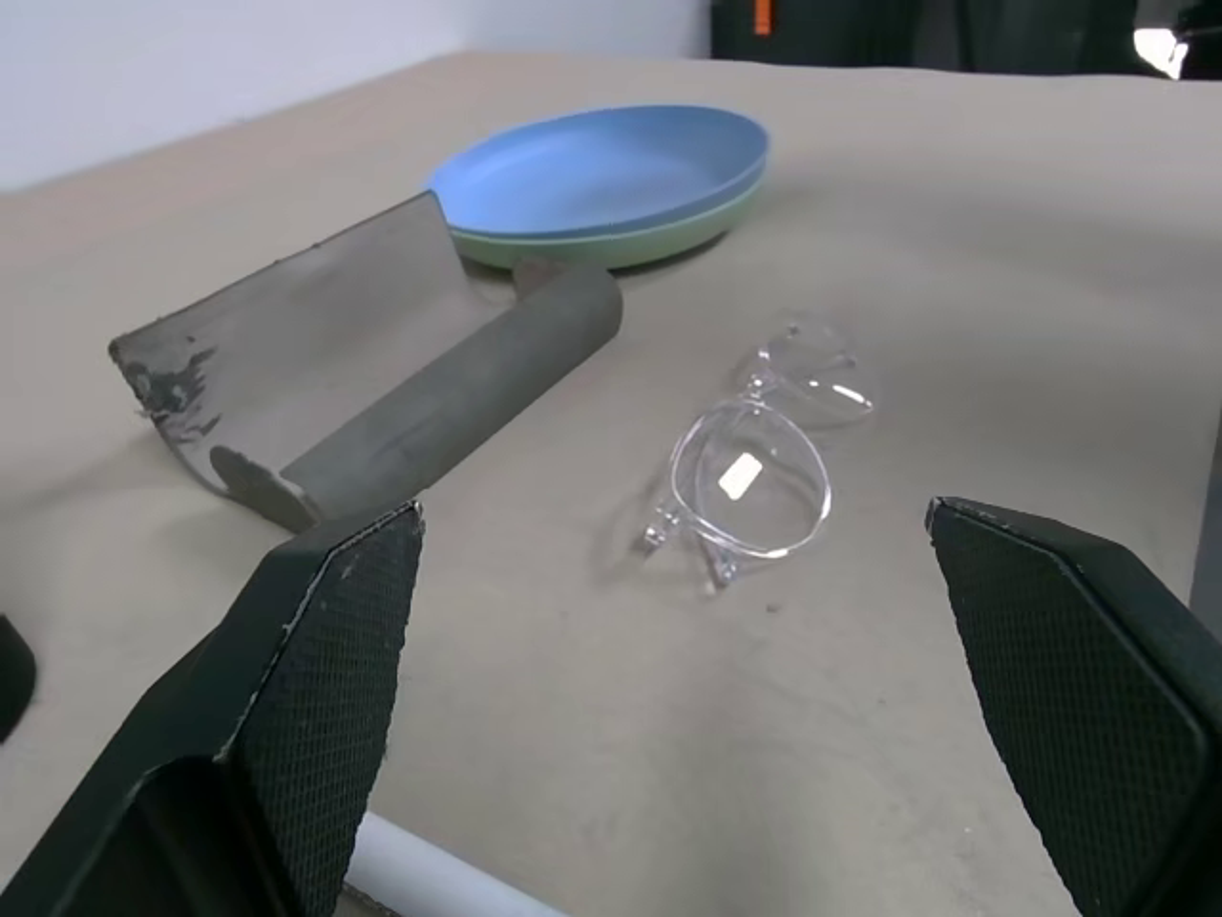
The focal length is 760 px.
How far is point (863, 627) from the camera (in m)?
0.182
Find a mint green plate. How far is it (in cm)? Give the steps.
Pixel: (642, 247)
Edge pixels: (474, 259), (740, 218)
Apparent size = √((740 − 474)² + (259 − 218)²) = 269 px
Physical size ≈ 13.1 cm
Distance from the camera = focal length × physical size ÷ apparent size = 760 × 13.1 ÷ 269 = 37.0 cm
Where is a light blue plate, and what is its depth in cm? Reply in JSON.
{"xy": [613, 170], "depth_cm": 45.8}
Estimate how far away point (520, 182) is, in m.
0.460
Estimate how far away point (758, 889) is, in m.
0.137
